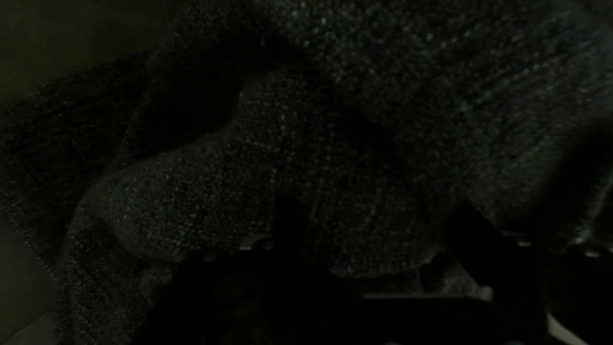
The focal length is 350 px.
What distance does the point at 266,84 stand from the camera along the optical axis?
16.0 cm

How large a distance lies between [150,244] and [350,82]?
0.397 feet

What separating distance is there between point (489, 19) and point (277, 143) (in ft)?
0.317

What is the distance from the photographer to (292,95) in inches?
6.08

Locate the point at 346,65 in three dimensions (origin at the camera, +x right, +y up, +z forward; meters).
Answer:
(0.014, 0.042, 0.134)

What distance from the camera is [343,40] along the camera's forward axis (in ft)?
0.441

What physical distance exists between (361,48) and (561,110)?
0.089m

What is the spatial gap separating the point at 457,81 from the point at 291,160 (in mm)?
73

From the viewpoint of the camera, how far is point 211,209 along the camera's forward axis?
162 millimetres

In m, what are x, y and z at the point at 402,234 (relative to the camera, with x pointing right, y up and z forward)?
(0.041, -0.026, 0.155)

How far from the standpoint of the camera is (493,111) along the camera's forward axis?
13.7 centimetres

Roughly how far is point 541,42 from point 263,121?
11.5 cm

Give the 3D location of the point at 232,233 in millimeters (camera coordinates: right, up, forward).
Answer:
(-36, -27, 164)

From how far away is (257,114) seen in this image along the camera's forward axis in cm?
15.7

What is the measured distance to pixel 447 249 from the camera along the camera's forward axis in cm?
16.8

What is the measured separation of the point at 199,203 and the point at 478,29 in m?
0.137

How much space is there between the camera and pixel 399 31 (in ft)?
0.431

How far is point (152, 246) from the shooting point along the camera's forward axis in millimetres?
170
